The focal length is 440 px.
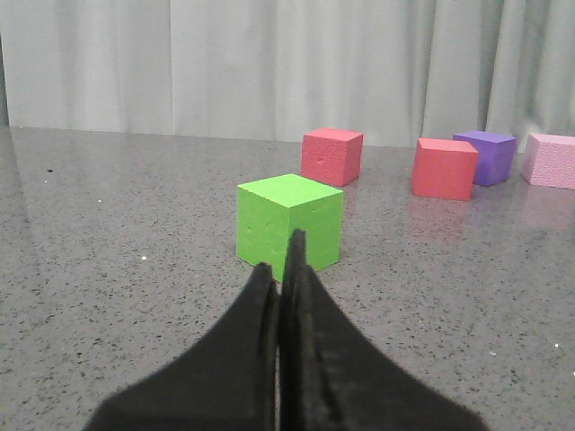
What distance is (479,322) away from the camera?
11.51 inches

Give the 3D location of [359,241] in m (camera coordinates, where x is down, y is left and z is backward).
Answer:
(0.042, -0.065, -0.402)

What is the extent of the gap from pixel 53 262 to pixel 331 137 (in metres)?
0.33

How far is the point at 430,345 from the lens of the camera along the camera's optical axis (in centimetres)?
26.8

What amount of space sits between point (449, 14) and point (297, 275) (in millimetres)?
715

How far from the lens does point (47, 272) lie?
1.074ft

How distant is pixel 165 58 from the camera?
2.466 ft

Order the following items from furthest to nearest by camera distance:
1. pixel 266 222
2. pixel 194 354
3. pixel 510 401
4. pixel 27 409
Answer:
pixel 266 222
pixel 510 401
pixel 27 409
pixel 194 354

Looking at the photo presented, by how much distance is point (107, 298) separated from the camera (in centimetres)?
29.8

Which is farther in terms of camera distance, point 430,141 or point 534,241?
point 430,141

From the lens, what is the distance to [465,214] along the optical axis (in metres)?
0.48

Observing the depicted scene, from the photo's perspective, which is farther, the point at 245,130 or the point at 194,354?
the point at 245,130

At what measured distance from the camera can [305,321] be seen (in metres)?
0.08

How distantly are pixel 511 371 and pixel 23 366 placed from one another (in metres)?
0.27

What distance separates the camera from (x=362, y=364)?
6.9 centimetres

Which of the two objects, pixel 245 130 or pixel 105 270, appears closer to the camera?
pixel 105 270

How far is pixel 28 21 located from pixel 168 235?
0.58 m

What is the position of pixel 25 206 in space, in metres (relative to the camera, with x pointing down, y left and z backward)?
(0.011, 0.262, -0.444)

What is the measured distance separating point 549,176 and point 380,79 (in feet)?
0.99

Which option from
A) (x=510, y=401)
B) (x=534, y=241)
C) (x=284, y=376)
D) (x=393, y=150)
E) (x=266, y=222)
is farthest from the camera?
(x=393, y=150)

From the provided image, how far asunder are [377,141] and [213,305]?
566 millimetres

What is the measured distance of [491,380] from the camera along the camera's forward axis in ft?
0.79

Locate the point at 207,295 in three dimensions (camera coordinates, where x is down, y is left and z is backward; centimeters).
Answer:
(7.0, 5.6, -30.6)
